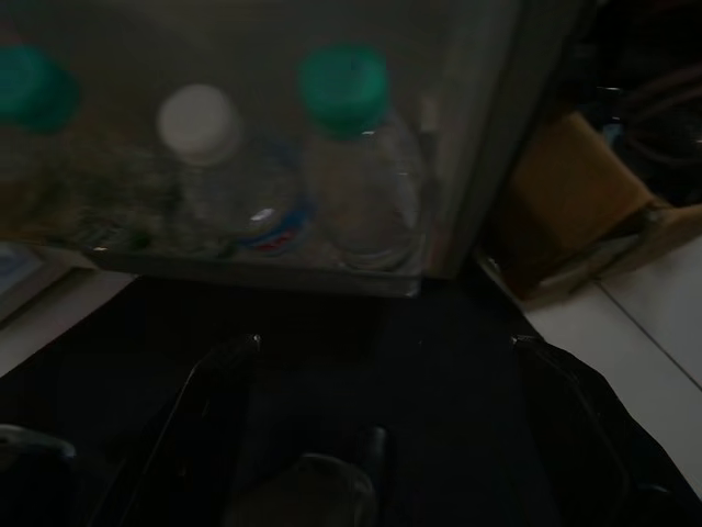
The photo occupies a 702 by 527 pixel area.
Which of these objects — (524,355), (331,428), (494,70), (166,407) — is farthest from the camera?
(331,428)

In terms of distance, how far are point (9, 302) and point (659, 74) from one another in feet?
2.674

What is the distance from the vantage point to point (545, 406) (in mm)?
88

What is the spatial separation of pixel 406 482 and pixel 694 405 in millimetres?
395

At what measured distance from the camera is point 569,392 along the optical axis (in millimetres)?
80

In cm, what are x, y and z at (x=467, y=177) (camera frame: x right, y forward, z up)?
(7.8, 29.6, 5.4)

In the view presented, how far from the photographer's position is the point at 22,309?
2.240 ft

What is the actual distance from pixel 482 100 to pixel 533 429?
159 mm

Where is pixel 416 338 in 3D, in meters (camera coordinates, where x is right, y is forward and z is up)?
(0.091, 0.620, -0.112)

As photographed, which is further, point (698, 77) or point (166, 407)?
point (698, 77)

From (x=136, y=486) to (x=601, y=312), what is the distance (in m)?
0.673

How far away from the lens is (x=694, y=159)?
1.137 feet

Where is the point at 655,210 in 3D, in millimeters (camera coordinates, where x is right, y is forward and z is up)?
(205, 296, 33)

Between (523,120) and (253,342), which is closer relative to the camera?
(253,342)

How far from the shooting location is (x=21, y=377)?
66.6 centimetres

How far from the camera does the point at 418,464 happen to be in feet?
1.895

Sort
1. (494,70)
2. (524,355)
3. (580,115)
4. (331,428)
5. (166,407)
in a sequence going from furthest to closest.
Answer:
1. (331,428)
2. (580,115)
3. (494,70)
4. (524,355)
5. (166,407)

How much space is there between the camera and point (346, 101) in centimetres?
13.5

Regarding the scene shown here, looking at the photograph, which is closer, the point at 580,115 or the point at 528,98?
the point at 528,98

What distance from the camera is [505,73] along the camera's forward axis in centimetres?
19.5

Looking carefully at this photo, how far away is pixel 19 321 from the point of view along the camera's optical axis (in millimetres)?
684

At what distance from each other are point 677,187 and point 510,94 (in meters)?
0.253

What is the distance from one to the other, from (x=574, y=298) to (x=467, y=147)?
466mm
